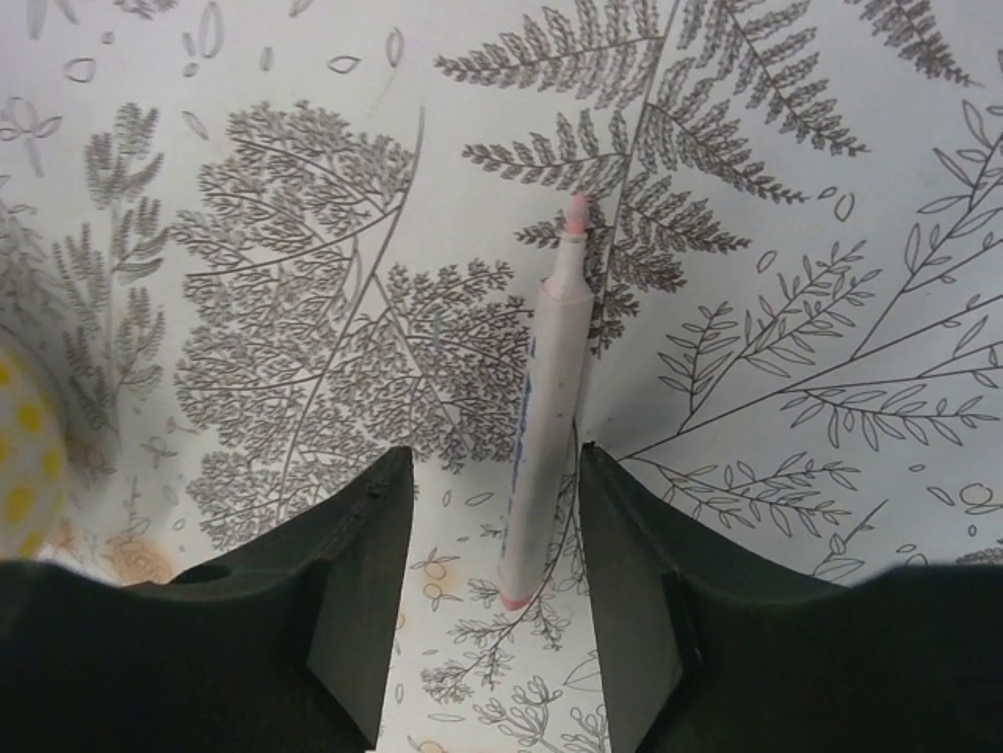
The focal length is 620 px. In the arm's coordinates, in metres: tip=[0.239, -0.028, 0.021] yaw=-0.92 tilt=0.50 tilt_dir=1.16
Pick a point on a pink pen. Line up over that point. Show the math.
Pink pen: pixel (561, 314)
Where the gripper would land: (508, 440)
Error right in the picture ≈ 0.013 m
Error up in the picture ≈ 0.038 m
Picture right, in the arm's axes = (cos(yaw), sin(yaw)) = (cos(-0.92), sin(-0.92)) = (0.606, -0.796)
Picture up, in the arm's axes = (-sin(yaw), cos(yaw)) = (0.796, 0.606)
Move = error right × picture right + error up × picture up = 0.013 × (0.606, -0.796) + 0.038 × (0.796, 0.606) = (0.038, 0.013) m
Goal = tip + move = (0.239, -0.028) + (0.038, 0.013) = (0.277, -0.015) m
Distance to move = √(0.038² + 0.013²) = 0.040 m
Lined up before moving (within 0.02 m)? 0.040 ≥ 0.02, so no
